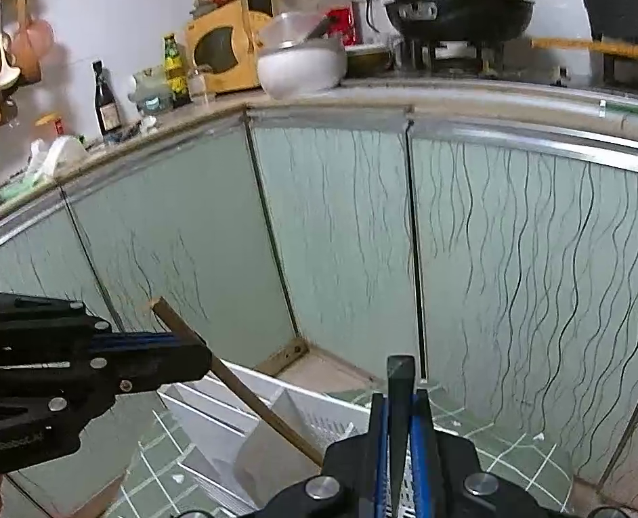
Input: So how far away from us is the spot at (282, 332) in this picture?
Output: about 1.200m
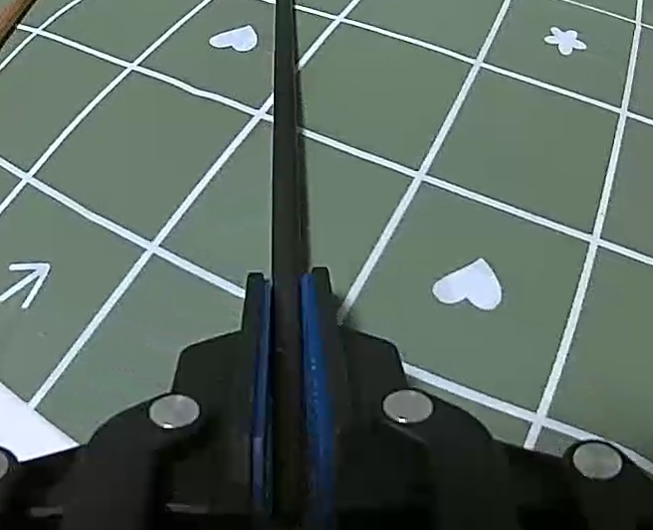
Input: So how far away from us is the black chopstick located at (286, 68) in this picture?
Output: about 0.176m
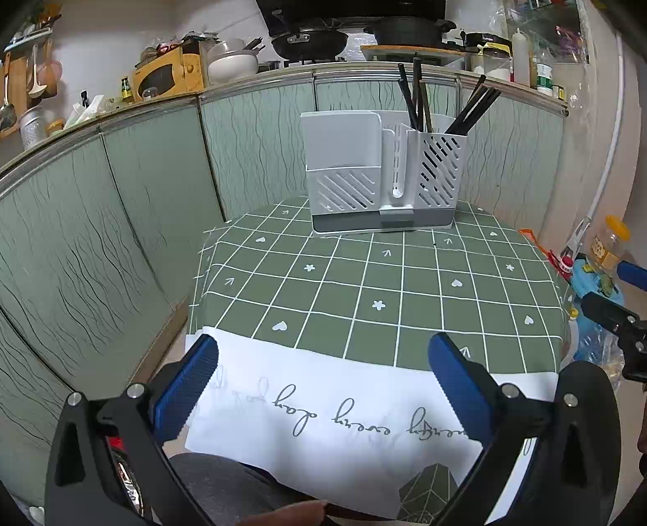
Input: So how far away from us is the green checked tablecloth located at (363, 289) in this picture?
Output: about 0.299m
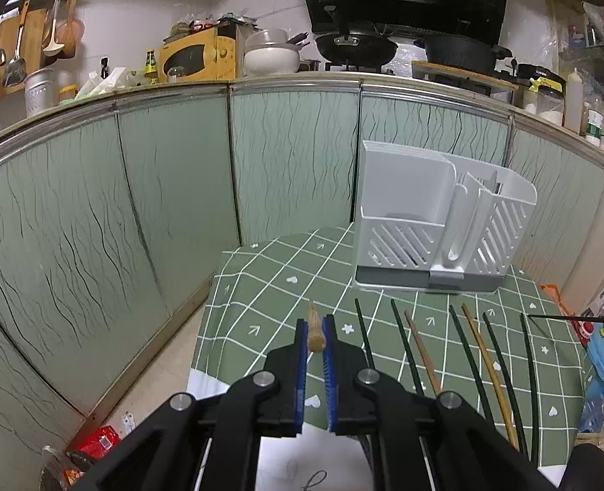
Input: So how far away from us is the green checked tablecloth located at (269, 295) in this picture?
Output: about 0.339m
